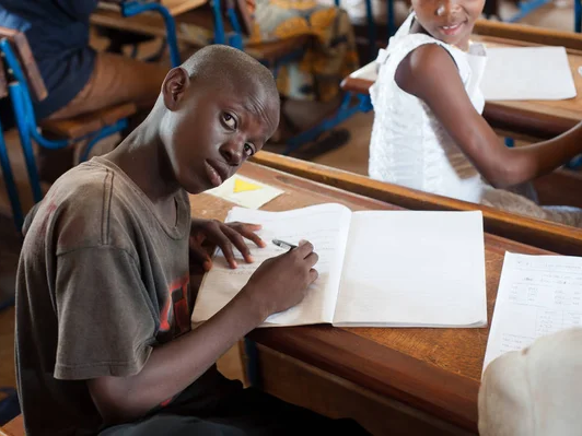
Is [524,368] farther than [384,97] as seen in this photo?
No

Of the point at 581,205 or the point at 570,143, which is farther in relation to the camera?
the point at 581,205

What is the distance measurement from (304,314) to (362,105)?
1205mm

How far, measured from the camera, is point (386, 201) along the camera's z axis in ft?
5.00

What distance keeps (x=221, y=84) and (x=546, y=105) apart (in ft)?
3.49

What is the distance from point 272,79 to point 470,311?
454 millimetres

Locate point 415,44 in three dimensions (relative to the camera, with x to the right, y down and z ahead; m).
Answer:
(0.26, -0.37, 1.64)

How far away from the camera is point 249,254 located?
137 centimetres

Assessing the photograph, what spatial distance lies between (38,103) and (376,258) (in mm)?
1748

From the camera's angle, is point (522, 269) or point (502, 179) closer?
point (522, 269)

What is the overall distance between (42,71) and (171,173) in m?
1.79

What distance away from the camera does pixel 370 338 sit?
115 centimetres

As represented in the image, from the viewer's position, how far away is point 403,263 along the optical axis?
129 centimetres

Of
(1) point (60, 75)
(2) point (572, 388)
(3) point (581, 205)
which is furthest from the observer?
(1) point (60, 75)

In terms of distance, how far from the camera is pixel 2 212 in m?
3.19

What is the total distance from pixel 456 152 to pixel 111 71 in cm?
156

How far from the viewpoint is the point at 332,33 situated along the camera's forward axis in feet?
11.9

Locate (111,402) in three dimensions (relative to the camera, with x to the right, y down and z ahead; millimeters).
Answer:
(-243, 249, 1049)

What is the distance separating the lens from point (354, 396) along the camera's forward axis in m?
1.74

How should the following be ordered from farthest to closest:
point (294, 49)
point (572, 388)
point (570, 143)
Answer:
point (294, 49) → point (570, 143) → point (572, 388)

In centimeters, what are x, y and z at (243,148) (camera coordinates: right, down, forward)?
(-7, -10, 113)

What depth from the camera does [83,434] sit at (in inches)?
45.6

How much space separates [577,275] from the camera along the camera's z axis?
123 centimetres
